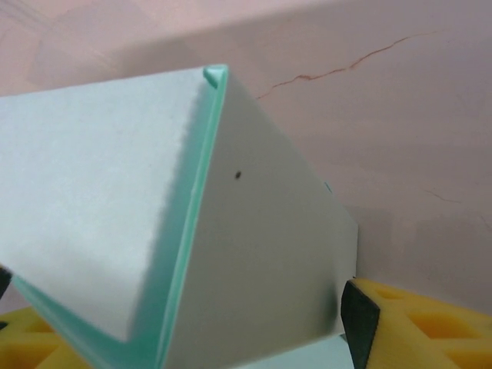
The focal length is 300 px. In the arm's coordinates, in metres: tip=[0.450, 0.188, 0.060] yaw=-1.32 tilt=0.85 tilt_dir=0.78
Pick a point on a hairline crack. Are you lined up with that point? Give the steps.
Hairline crack: at (346, 69)
Where the gripper would land if it went straight down: (300, 283)
Gap right in the image ~ 0.027 m
Gap up in the image ~ 0.095 m
Image right, in the arm's axes = (cos(yaw), sin(yaw)) = (cos(-1.32), sin(-1.32)) = (0.248, -0.969)
Image up, in the arm's axes = (-sin(yaw), cos(yaw)) = (0.969, 0.248)
Move = gap right * image right + gap up * image up = 0.027 * (0.248, -0.969) + 0.095 * (0.969, 0.248) = (0.099, -0.003) m
Goal = tip + move = (0.450, 0.188) + (0.099, -0.003) = (0.549, 0.185) m
Distance to move = sqrt(0.099**2 + (-0.003)**2) = 0.099 m
Lined up (within 0.02 m)? 0.099 >= 0.02, so no
